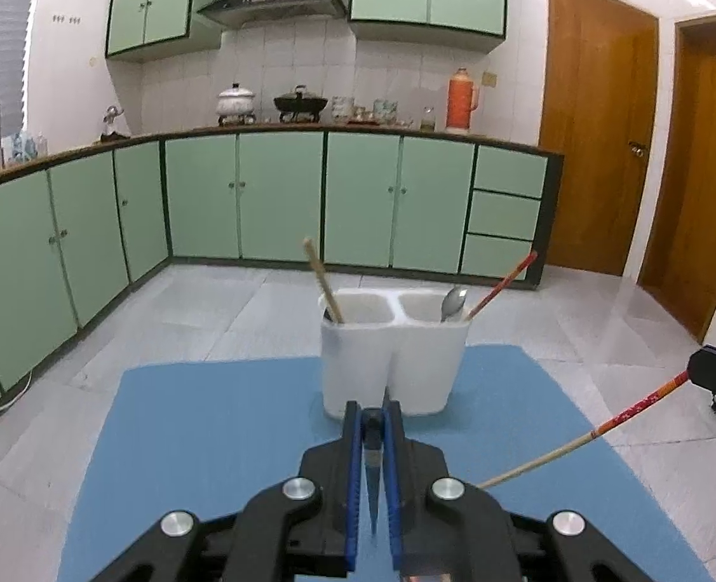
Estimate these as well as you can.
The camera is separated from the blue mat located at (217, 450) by 349 millimeters.
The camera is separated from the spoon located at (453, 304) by 400 millimeters.
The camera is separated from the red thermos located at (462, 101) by 1682 millimeters.
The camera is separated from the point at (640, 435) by 994 millimeters.
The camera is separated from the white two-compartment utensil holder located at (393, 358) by 376 millimeters.
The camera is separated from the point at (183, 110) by 2248 millimeters.
